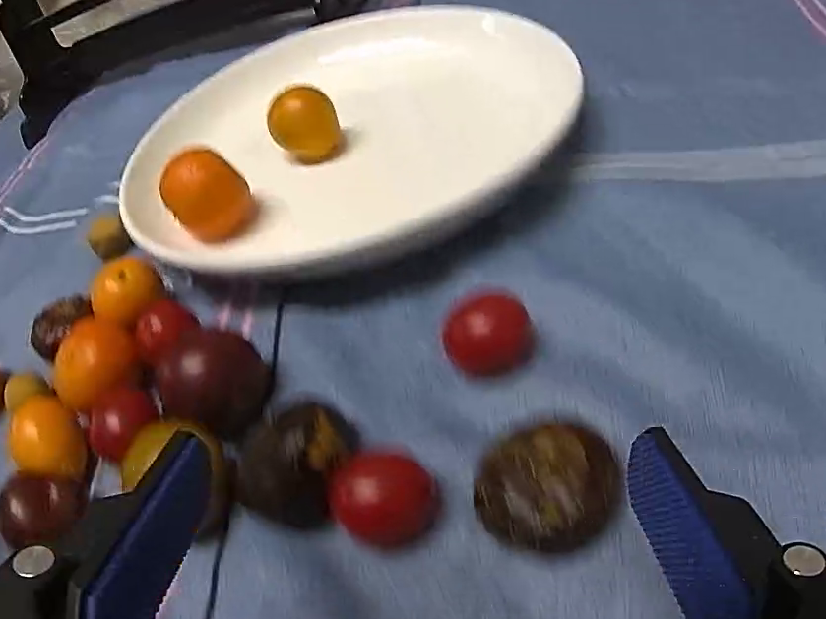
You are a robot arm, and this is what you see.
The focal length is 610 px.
Which way should the camera turn, left or right, for the glossy orange fruit at (202, 188) to still be visible after whatever is at the centre of the current view has left the frame?
A: right
B: left
B
Which direction, left or right, must x grow across the image so that the red cherry tomato at (486, 335) gets a larger x than the glossy orange fruit at (202, 188)?
A: left
B: right
B
